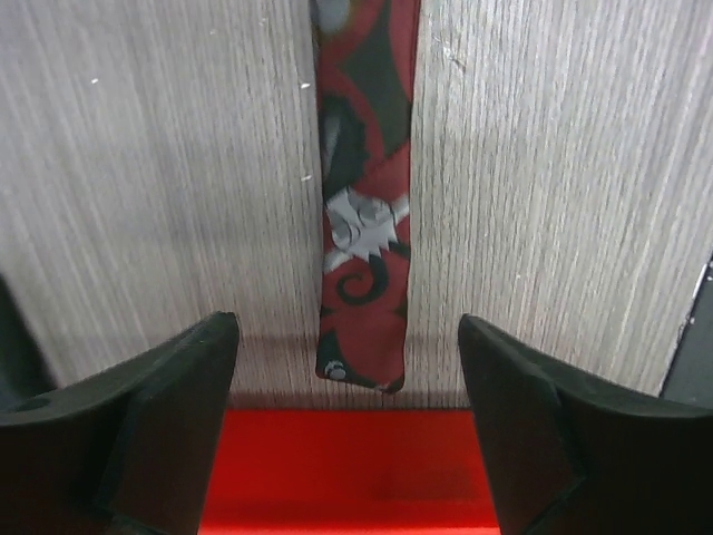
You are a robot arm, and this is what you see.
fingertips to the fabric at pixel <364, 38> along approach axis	5 cm
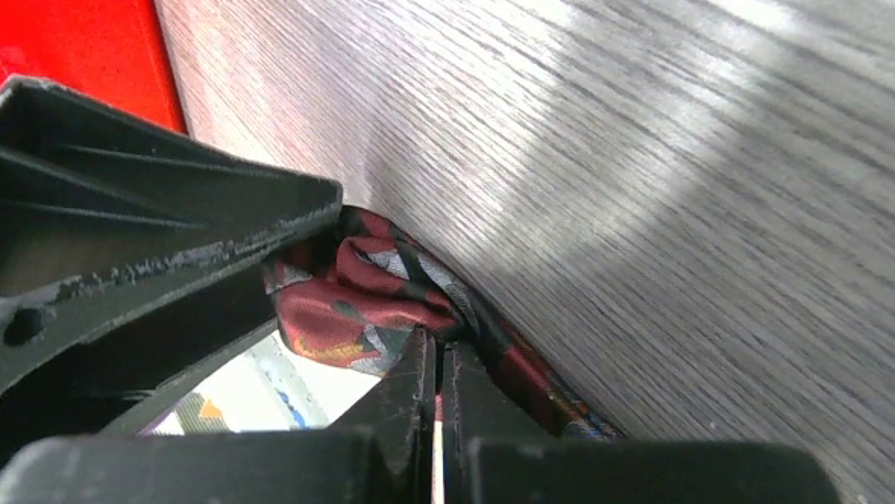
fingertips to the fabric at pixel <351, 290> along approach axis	1 cm
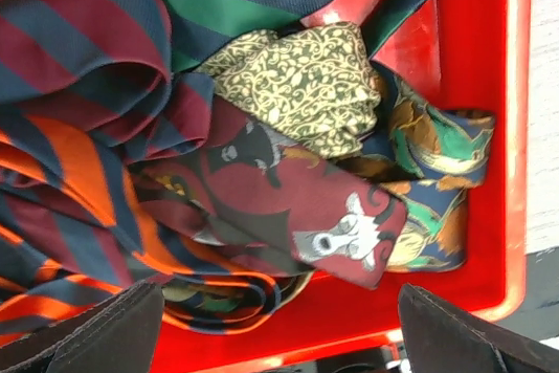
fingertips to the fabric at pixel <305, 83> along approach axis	12 cm
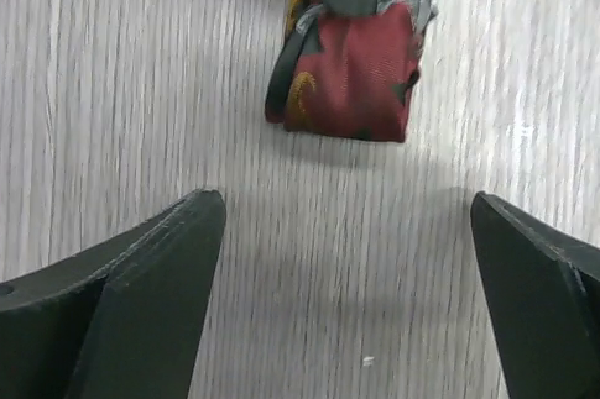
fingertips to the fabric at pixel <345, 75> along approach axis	2 cm
